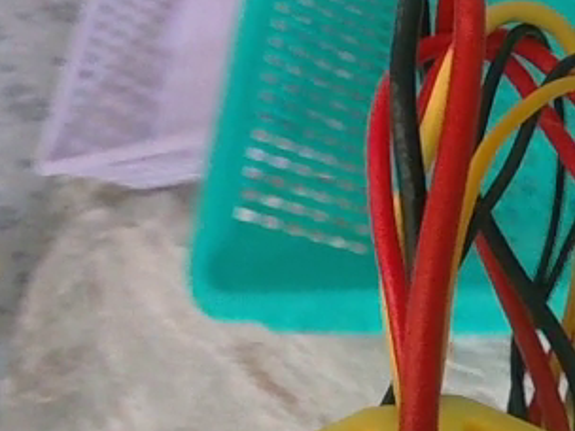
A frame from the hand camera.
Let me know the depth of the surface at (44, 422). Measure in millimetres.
The surface at (44, 422) sits 621 millimetres from the camera.
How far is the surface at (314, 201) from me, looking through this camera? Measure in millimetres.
The distance between the lens and the surface at (314, 201) is 388 millimetres.
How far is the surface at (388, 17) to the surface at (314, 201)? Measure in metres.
Measured in 3D, the distance from the surface at (388, 17) to the surface at (314, 201) is 0.129 metres.
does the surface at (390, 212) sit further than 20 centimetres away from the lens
nope
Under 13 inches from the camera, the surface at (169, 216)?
nope
